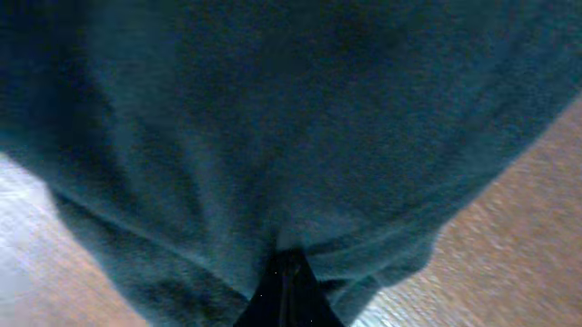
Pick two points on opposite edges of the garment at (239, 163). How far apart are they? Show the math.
Real span ≈ 17.5 cm
Edges: (19, 163), (510, 163)
Span in pixels = 510 - 19 = 491 px
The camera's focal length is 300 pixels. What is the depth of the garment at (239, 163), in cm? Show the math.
Distance = focal length * real span / span in pixels = 300 * 17.5 / 491 = 10.7 cm
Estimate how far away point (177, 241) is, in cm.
10.5
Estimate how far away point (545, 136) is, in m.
0.113
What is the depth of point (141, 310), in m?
0.106
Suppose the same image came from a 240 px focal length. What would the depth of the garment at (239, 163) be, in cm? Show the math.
Distance = focal length * real span / span in pixels = 240 * 17.5 / 491 = 8.6 cm
